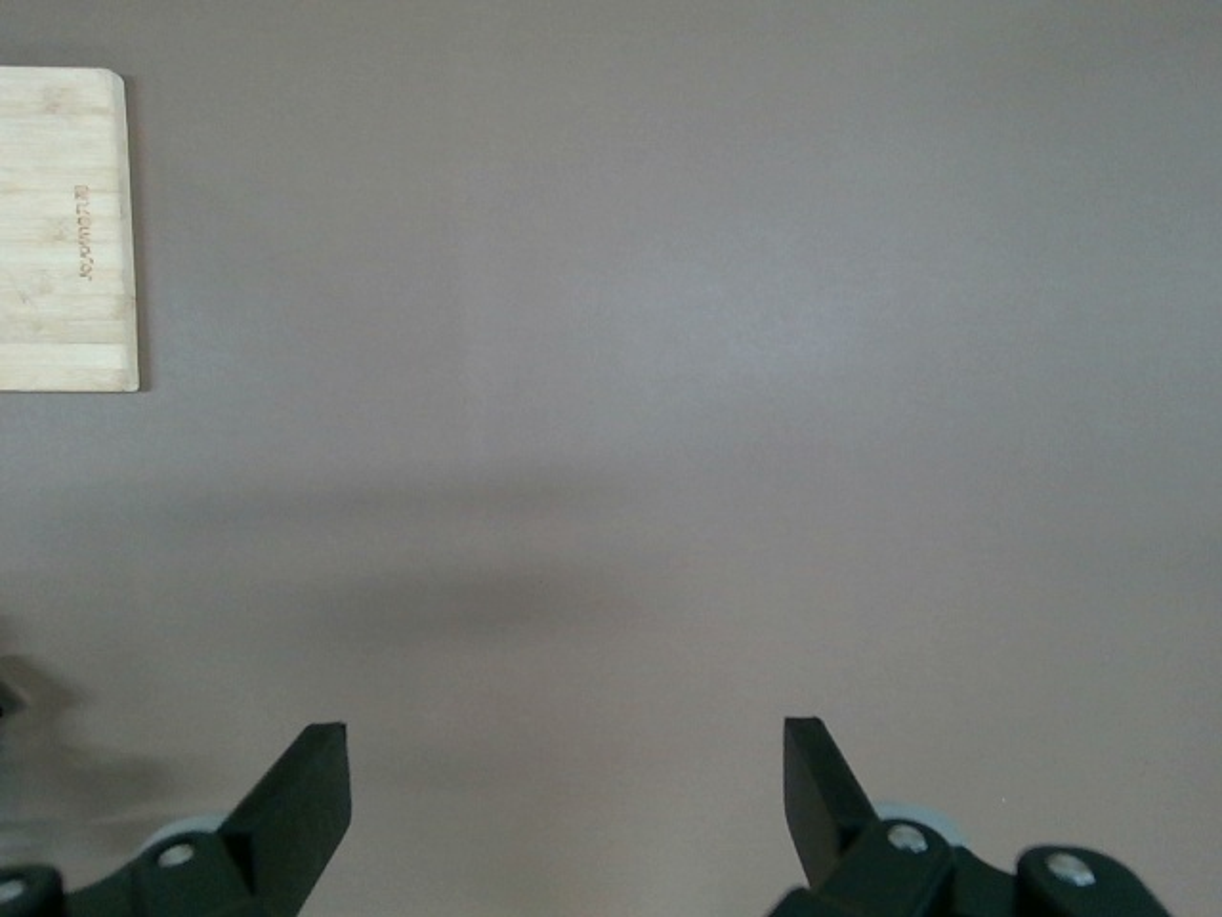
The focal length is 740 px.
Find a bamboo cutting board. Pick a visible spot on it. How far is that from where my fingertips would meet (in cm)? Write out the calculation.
Where the fingertips would meet: at (567, 730), depth ≈ 16.4 cm
Bamboo cutting board: at (65, 190), depth ≈ 55.5 cm
Ahead = object depth − fingertip depth = 55.5 − 16.4 = 39.1 cm
Right of the fingertips ≈ -40.6 cm
Down from the fingertips ≈ -26.6 cm
Distance = √(ahead² + right² + down²) = √(39.1² + (-40.6)² + (-26.6)²) = 62.3 cm
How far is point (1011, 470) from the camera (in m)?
0.588
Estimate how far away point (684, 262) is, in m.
0.574
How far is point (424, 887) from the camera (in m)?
0.623
